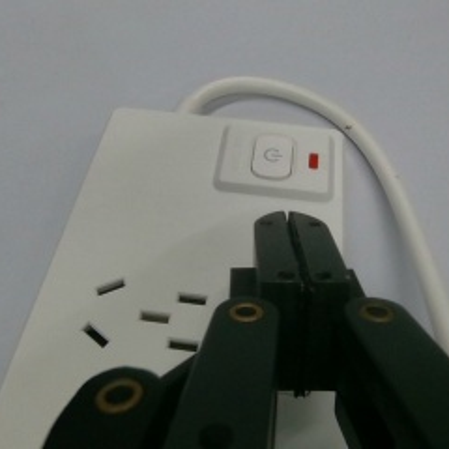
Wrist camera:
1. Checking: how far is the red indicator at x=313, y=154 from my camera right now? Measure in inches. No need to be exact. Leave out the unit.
5
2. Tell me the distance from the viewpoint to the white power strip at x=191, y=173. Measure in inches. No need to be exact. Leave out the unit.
5
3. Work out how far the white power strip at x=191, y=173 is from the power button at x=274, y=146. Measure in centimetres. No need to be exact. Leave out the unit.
3
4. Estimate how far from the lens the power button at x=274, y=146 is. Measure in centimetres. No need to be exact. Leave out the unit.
14
